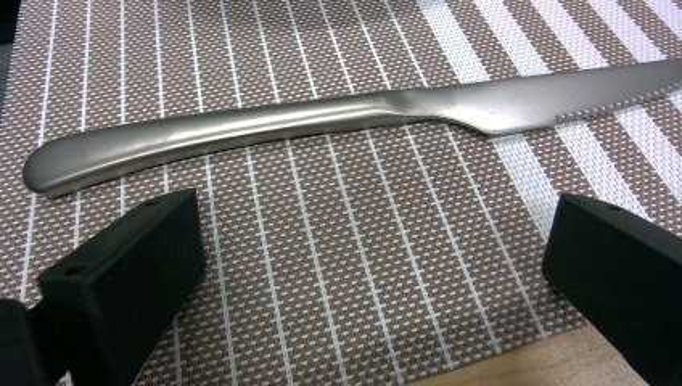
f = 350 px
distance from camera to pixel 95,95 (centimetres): 12.0
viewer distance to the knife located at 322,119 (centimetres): 11.0
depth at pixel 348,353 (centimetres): 8.7
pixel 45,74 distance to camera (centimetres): 12.4
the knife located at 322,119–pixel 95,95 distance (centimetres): 8.1
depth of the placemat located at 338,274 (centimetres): 9.5
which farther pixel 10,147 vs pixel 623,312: pixel 10,147
